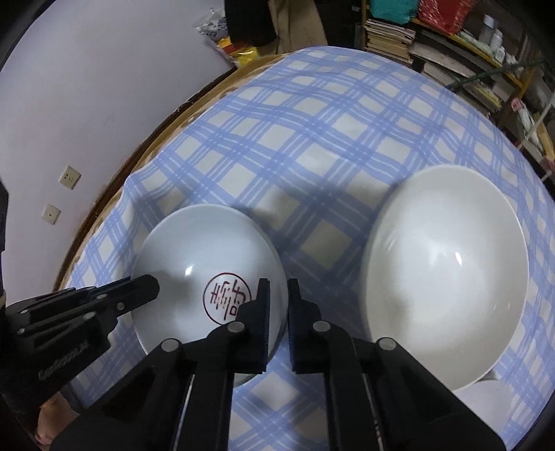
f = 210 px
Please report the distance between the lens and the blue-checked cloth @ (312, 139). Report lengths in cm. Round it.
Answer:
18
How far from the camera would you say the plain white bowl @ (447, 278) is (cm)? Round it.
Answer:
12
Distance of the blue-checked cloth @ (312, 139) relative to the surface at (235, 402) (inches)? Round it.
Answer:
9
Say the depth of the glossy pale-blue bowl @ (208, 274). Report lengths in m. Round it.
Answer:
0.15
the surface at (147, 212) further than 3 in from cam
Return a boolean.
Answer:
true
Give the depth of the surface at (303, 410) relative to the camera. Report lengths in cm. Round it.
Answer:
12
